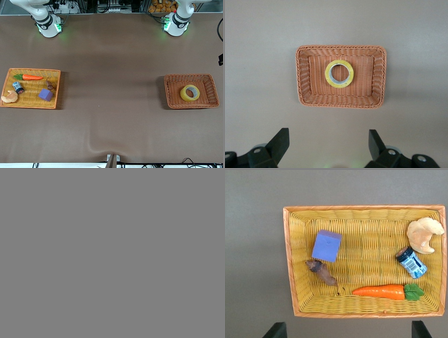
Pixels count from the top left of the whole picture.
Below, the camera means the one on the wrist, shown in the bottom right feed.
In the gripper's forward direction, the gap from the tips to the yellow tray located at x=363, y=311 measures 37.8 centimetres.
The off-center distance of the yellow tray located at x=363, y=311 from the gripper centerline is 1.2 centimetres right.
